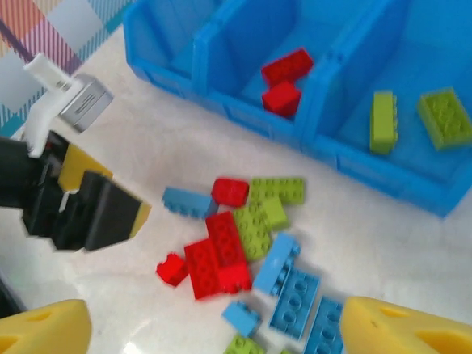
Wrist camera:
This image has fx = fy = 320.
> If the gripper's fingertips can go 10 centimetres, is the light blue brick @ (x=279, y=262) too far away to reach in a straight line? Write 1 for yes and 0 for no.
1
> Should the light blue brick @ (x=279, y=262) go down or up in the frame in order to reach the lime green brick @ (x=244, y=353)?
down
> To avoid the lime green brick @ (x=244, y=353), does the gripper go right or left?
left
> Moving the gripper 7.5 centimetres ahead, are its fingertips left short of the lime green brick @ (x=244, y=353)? Write 1 for yes and 0 for no.
1
